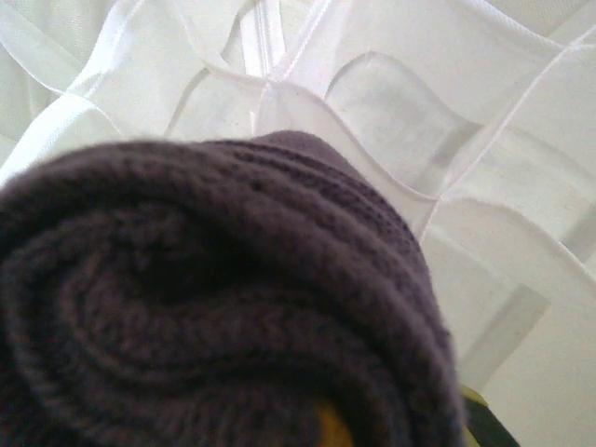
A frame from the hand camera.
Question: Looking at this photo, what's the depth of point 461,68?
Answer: 21.0 cm, roughly.

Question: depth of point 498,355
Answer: 18.9 cm from the camera.

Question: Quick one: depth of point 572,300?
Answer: It's 18.6 cm away.

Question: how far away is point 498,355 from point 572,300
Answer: They're about 4.7 cm apart.

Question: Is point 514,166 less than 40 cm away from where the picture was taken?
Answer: yes

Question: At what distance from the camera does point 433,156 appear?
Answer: That's 20.7 cm.

